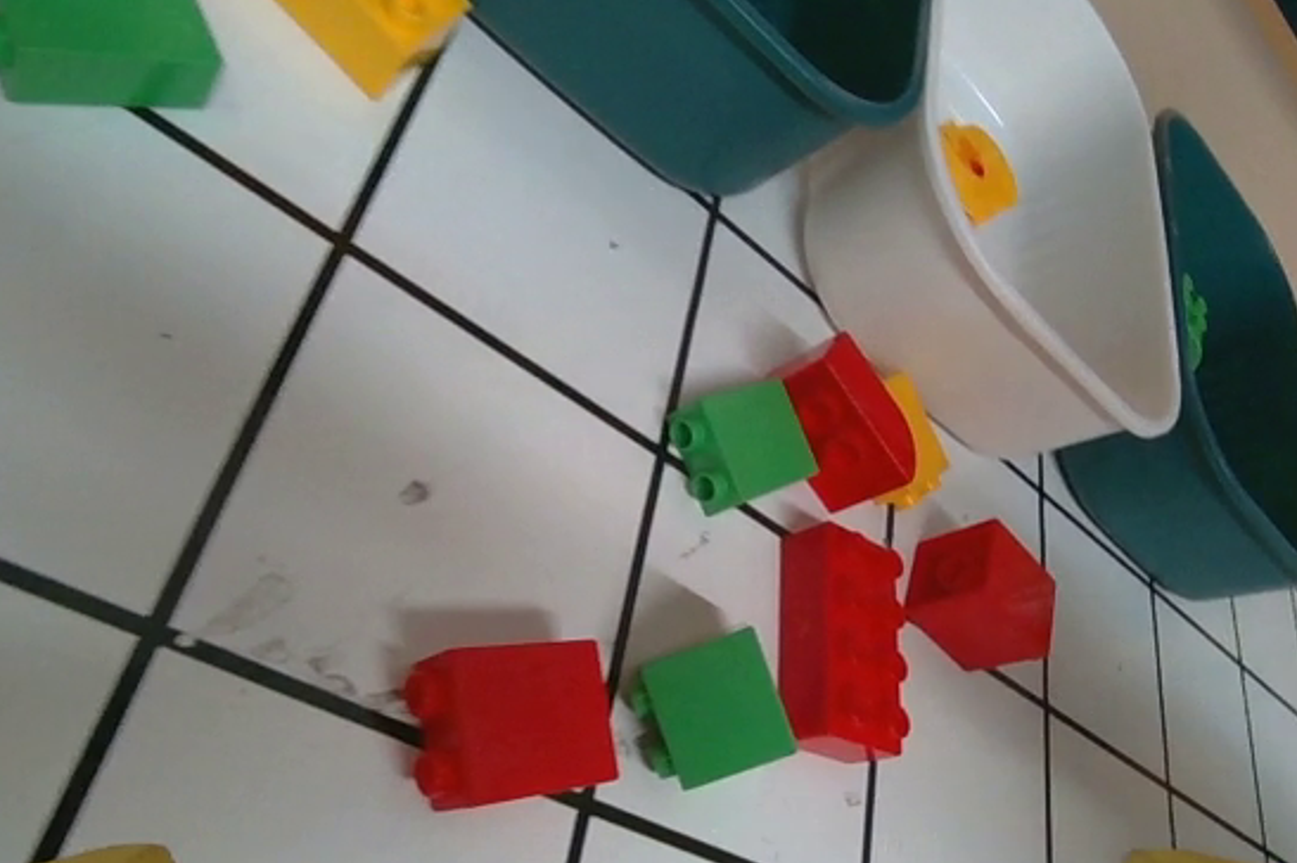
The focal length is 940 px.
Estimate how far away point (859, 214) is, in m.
0.308
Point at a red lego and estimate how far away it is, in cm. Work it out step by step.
Location: (513, 719)
Edges: (426, 733), (609, 707)
Size in pixels = sqrt((609 - 426)**2 + (733 - 707)**2) = 185 px
Real size ~ 4.0 cm
Distance = focal length * real size / size in pixels = 940 * 4.0 / 185 = 20.3 cm
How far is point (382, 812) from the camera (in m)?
0.185
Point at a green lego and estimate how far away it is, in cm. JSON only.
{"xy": [65, 39], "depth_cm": 17.2}
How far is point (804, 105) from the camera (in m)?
0.254
